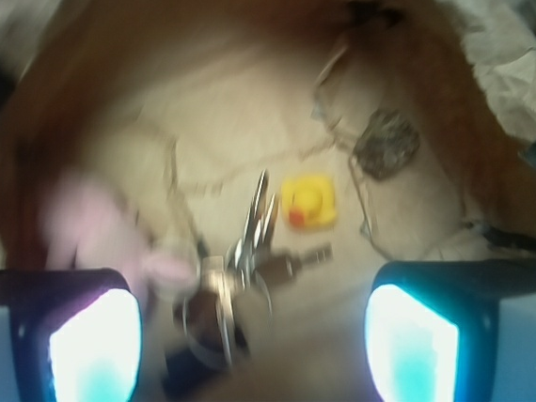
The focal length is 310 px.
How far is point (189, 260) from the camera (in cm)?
17.2
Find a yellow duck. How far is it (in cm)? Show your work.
Location: (309, 201)
Endpoints: (304, 173), (312, 229)
Apparent span = √((312 - 304)² + (229 - 173)²) = 57 px
Actual span ≈ 3.3 cm
Depth = focal length × actual span / apparent span = 310 × 3.3 / 57 = 17.9 cm
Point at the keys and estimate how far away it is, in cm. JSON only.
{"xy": [251, 251], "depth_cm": 18.6}
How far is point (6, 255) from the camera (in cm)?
12.3
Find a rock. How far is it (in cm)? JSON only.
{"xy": [387, 143], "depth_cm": 16.8}
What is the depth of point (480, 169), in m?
0.167
